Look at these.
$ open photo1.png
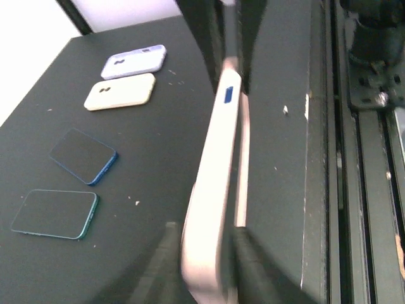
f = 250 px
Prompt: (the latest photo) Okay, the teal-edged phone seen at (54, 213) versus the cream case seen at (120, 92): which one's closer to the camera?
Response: The teal-edged phone

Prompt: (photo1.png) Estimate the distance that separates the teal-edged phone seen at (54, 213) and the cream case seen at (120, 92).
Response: 265 mm

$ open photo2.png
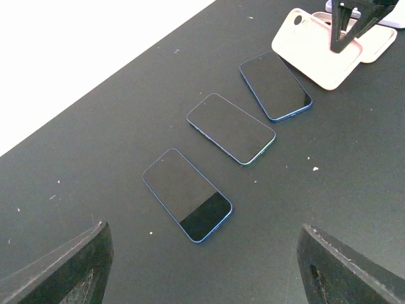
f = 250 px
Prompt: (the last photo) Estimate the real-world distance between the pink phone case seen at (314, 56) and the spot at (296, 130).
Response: 134 mm

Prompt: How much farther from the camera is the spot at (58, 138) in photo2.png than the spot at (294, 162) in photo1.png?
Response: 200 mm

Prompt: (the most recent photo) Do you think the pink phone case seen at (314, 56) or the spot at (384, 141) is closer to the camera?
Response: The spot at (384, 141)

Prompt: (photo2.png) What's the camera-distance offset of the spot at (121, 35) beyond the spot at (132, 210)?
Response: 178 mm

